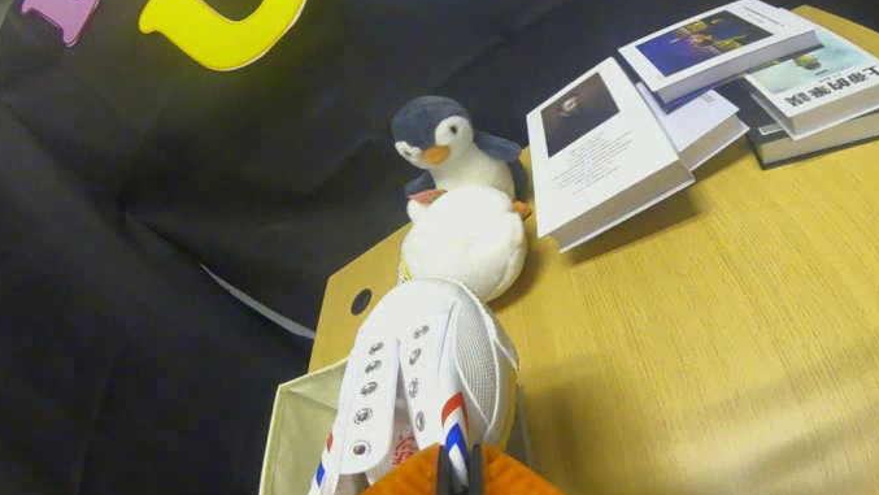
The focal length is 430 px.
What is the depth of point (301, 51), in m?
0.582
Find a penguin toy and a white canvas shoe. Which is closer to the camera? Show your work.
Penguin toy: at (468, 157), depth ≈ 52.1 cm
White canvas shoe: at (427, 395), depth ≈ 15.3 cm
Comparison: 15.3 < 52.1
Closer: white canvas shoe
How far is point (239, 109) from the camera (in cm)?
65.5
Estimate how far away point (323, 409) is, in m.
0.407
